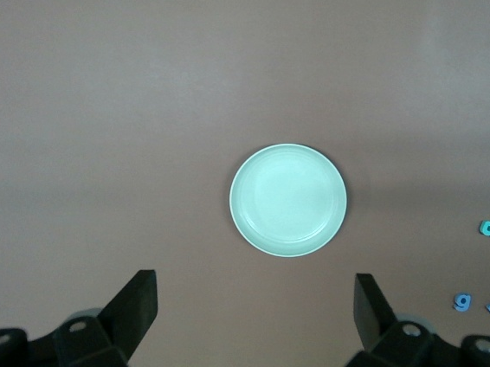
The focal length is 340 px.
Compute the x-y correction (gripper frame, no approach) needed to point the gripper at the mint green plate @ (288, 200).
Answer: You'd move 30 millimeters to the right and 42 millimeters down.
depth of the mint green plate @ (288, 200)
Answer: It's 596 millimeters away.
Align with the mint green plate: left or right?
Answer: For the mint green plate, it's right.
